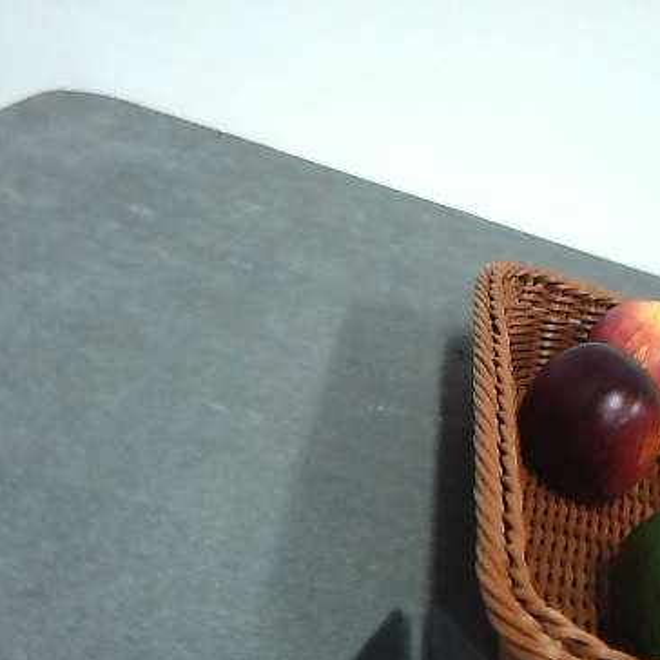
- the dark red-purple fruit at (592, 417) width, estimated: 6.1 cm
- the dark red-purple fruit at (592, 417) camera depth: 34.0 cm
